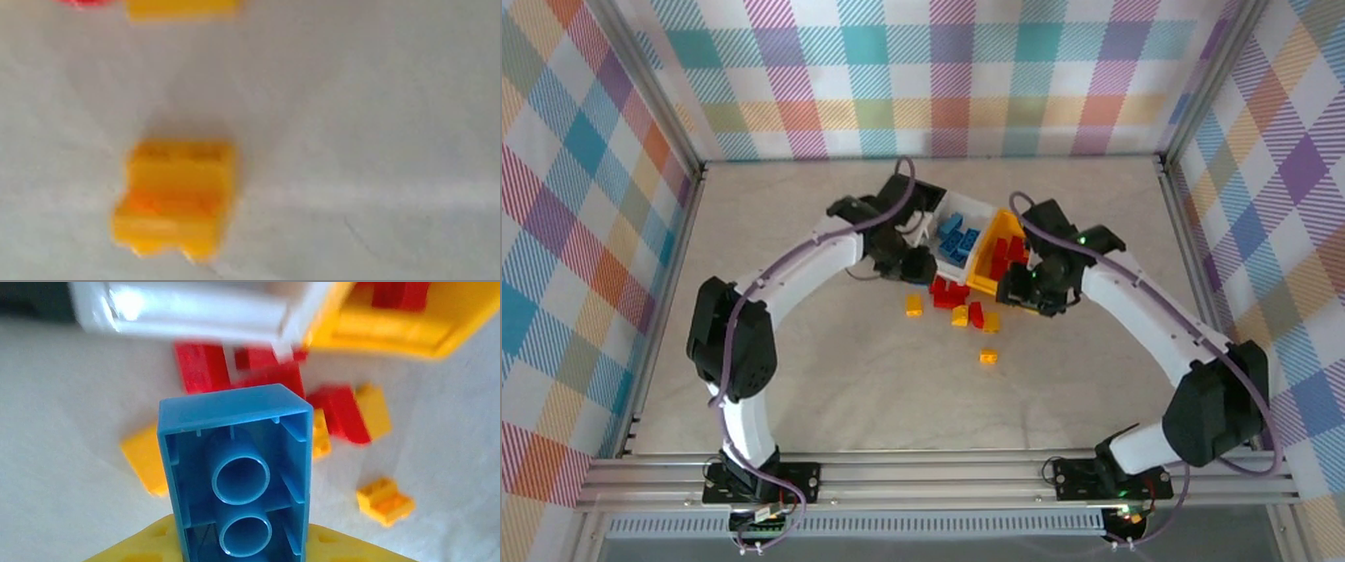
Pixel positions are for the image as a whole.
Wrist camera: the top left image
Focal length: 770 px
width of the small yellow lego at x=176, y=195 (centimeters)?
Best guess: 3.3 cm.
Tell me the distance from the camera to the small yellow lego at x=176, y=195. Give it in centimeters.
Roughly 22.6 cm.
